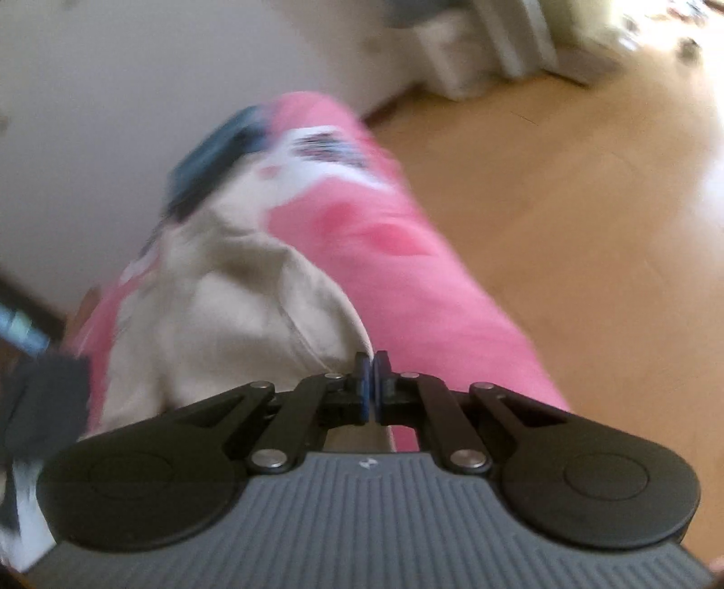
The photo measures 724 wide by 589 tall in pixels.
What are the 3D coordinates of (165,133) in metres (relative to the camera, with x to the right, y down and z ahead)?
(-0.862, -0.645, 1.141)

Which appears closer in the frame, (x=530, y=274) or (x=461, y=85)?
(x=530, y=274)

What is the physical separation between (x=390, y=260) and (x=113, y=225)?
5.605 ft

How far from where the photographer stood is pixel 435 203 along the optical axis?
39.58 inches

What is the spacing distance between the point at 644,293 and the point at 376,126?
1300 mm

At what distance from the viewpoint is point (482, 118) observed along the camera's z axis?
1090mm

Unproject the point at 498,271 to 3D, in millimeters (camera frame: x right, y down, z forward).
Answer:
(315, -36, 779)

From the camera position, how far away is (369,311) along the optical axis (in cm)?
21.0

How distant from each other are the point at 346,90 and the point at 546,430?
146.9cm

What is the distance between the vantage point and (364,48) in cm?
113.3

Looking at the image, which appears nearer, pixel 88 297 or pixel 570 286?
pixel 570 286

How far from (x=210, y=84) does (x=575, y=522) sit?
149.3 centimetres

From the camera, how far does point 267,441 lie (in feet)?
0.211

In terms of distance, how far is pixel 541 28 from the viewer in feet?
2.691

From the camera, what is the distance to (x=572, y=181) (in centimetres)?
77.3

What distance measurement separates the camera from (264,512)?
4.5 centimetres

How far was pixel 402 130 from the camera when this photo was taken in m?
1.306

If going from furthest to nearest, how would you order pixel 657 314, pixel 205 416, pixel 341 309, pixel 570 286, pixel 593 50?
pixel 593 50
pixel 570 286
pixel 657 314
pixel 341 309
pixel 205 416

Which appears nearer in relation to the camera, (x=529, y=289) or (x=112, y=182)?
(x=529, y=289)

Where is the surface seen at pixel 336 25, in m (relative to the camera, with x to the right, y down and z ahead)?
(-0.128, -1.028, 1.038)

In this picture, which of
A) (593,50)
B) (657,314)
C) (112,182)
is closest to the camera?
(657,314)

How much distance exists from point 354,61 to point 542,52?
29.65 inches
